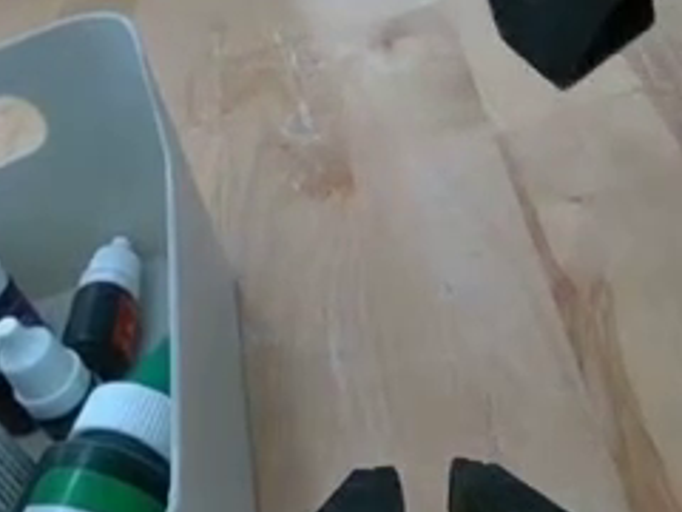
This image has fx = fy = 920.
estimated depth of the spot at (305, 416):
230 millimeters
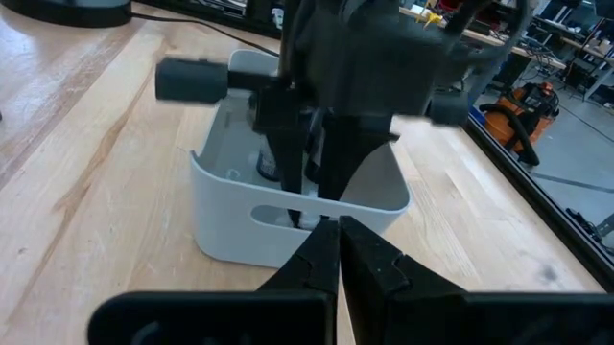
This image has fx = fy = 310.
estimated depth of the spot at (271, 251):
208 millimeters
